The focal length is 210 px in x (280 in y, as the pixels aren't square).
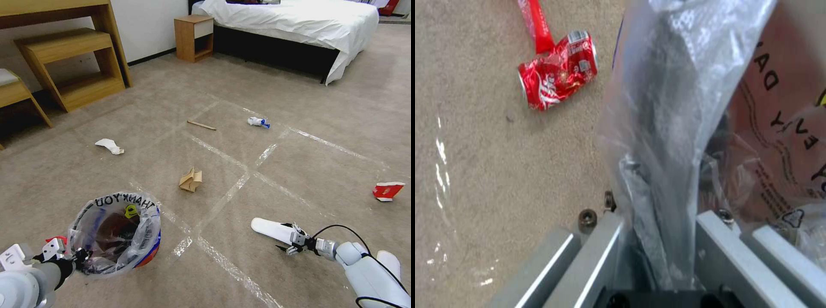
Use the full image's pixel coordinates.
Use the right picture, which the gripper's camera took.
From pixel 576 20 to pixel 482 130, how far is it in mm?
222

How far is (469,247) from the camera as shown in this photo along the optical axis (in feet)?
1.049

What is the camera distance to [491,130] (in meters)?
0.334

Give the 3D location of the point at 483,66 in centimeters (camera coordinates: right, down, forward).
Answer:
(-22.2, -10.3, 33.3)

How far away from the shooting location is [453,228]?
31.4cm

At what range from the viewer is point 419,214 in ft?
0.989

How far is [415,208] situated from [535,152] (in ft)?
0.568

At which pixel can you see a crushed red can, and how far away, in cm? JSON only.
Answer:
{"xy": [558, 71], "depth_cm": 34.6}

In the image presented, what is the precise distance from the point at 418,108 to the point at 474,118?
71 millimetres

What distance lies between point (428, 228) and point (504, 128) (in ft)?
0.498

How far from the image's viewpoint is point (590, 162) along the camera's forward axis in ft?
1.262

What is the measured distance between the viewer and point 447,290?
30.9cm

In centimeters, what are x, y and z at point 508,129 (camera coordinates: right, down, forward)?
(-18.5, -2.7, 34.3)

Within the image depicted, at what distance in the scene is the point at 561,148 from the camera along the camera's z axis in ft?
1.210

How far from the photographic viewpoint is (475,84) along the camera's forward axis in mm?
329
